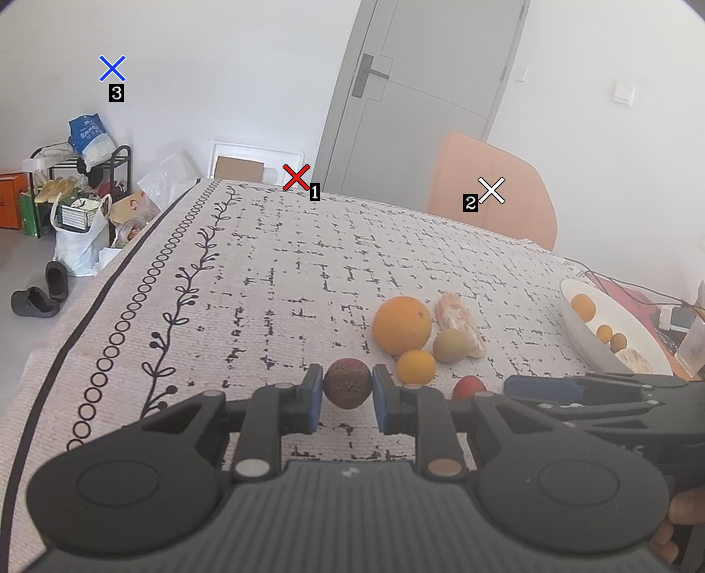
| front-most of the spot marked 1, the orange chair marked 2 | The orange chair marked 2. |
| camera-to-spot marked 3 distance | 40.8 inches. |
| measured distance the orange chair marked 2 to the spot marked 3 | 72.6 inches. |
